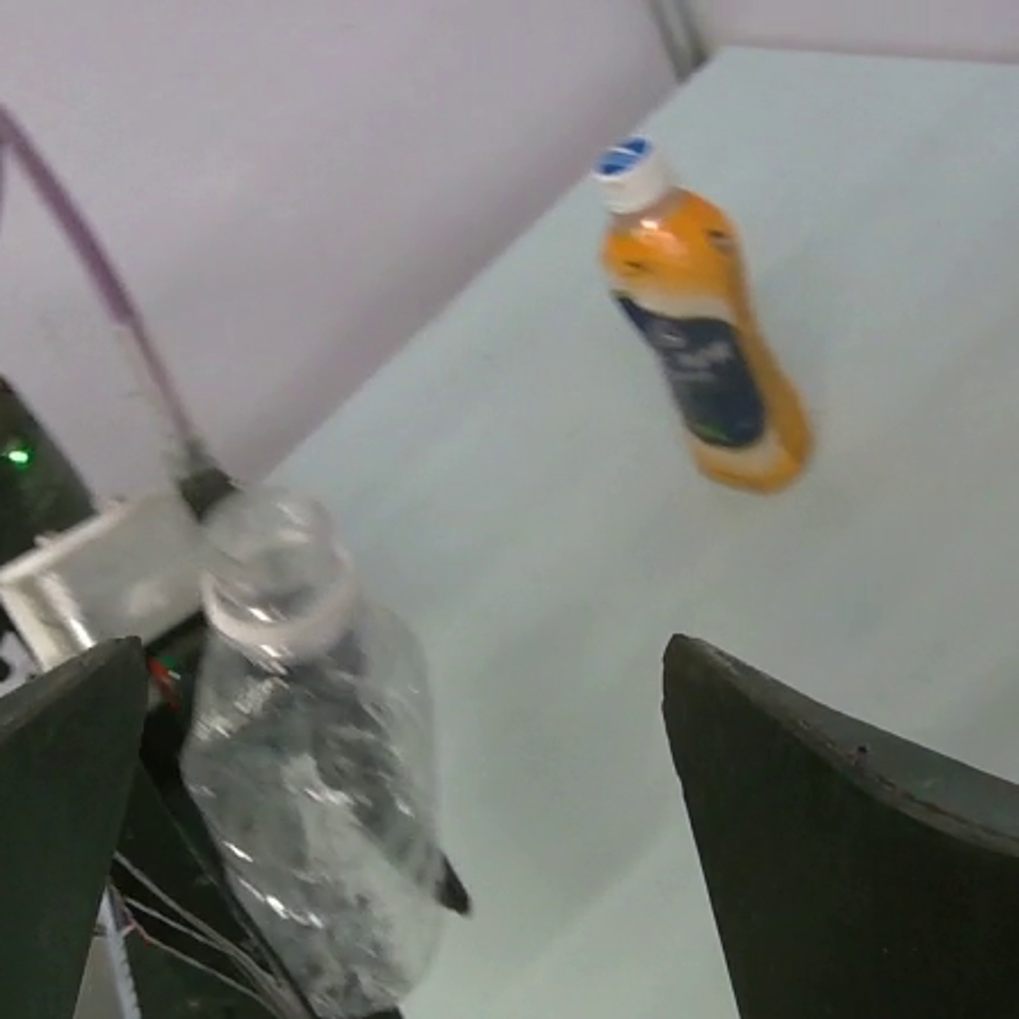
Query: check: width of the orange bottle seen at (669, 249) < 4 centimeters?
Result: Nope.
